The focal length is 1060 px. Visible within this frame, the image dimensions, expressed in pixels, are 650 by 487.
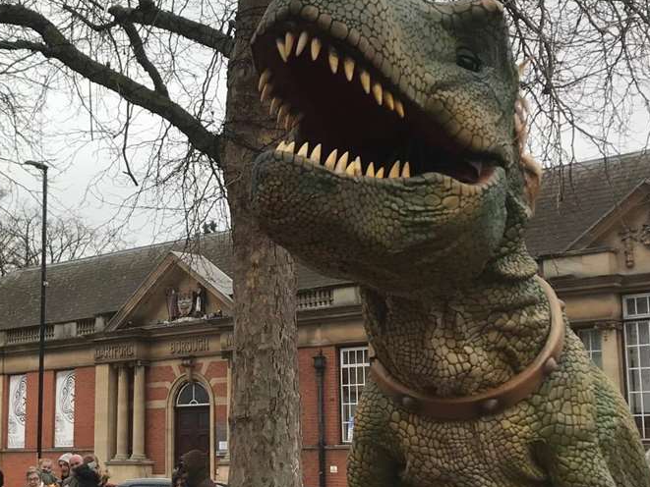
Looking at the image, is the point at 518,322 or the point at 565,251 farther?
the point at 565,251

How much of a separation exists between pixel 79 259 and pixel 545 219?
19.4 m

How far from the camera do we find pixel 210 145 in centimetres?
994

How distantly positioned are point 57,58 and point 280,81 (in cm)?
819

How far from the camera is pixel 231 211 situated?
9.47 meters

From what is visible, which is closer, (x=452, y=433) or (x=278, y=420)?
(x=452, y=433)

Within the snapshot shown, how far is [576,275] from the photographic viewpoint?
24231 mm

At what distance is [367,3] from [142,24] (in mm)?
8200

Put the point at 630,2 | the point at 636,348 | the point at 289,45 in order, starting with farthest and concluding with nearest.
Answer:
the point at 636,348 → the point at 630,2 → the point at 289,45

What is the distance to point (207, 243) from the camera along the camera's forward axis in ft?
111

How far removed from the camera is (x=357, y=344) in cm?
2723

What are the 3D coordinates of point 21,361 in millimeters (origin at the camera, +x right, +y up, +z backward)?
(-10300, -4023, -34970)

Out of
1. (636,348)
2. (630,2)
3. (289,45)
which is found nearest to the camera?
(289,45)

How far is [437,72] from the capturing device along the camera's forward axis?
98.6 inches

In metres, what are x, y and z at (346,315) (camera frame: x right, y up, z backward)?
(0.53, -1.85, -27.19)

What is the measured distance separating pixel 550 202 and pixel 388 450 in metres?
25.1

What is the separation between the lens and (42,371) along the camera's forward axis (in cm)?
3100

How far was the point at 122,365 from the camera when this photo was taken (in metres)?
32.0

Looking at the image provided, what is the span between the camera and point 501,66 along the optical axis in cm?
273

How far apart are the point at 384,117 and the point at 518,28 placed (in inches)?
267

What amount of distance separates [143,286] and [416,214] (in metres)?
30.4

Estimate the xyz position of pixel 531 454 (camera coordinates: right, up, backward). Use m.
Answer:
(0.50, -0.51, -2.64)
